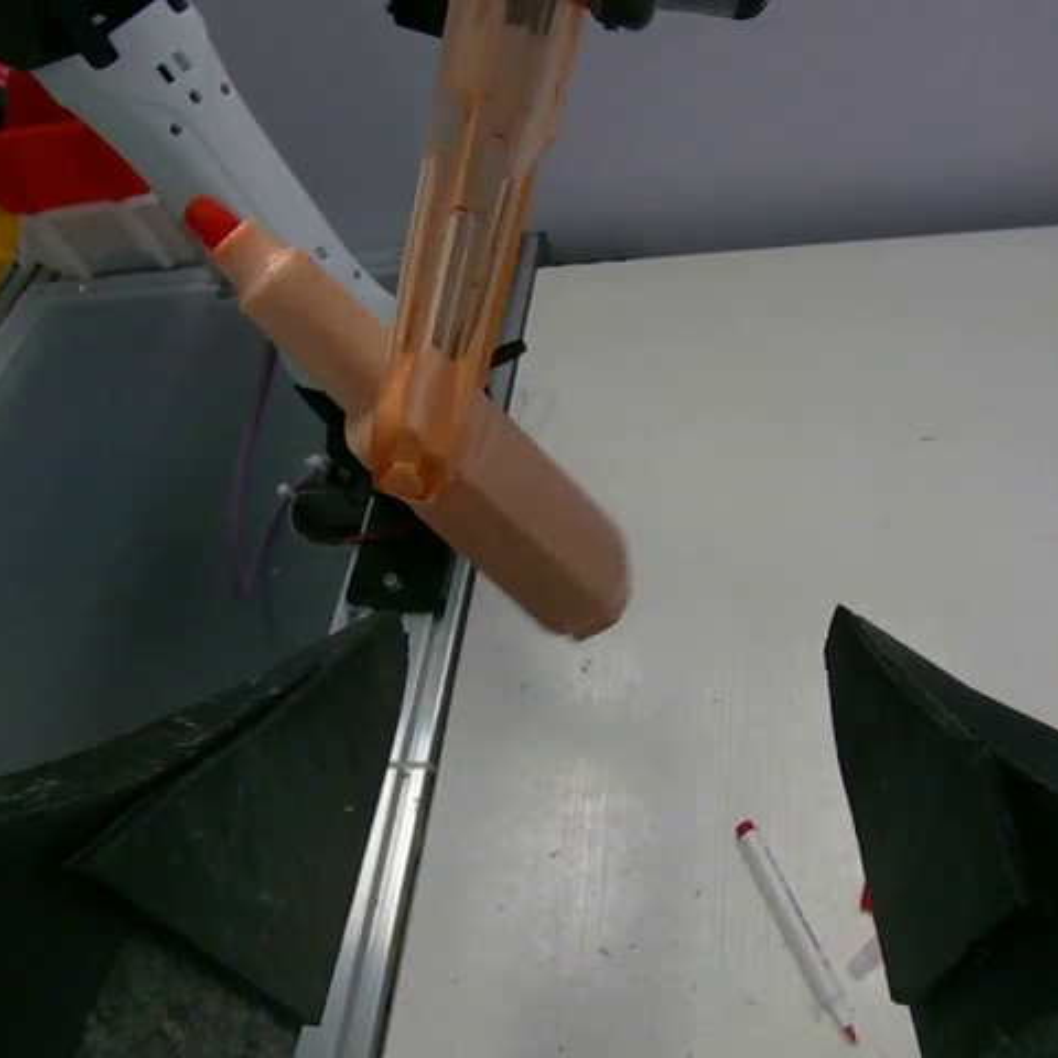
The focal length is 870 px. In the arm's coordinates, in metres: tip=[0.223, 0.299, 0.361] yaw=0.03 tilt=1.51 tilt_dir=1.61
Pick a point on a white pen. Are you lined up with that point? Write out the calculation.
White pen: pixel (805, 946)
Where the gripper would land if lowered straight down: (611, 631)
Gap right in the image ≈ 0.038 m
Gap up in the image ≈ 0.011 m, after correcting for the viewing angle (in raw pixels, the point is below the landing spot)
Image right, in the arm's axes = (cos(yaw), sin(yaw)) = (cos(0.03), sin(0.03)) = (1.000, 0.030)
Image up, in the arm's axes = (-sin(yaw), cos(yaw)) = (-0.030, 1.000)
Move = gap right × image right + gap up × image up = 0.038 × (1.000, 0.030) + 0.011 × (-0.030, 1.000) = (0.038, 0.012) m
New position = tip + move = (0.223, 0.299) + (0.038, 0.012) = (0.261, 0.311) m
Distance to move = √(0.038² + 0.012²) = 0.040 m
Lined up (within 0.02 m)? 0.040 ≥ 0.02, so no
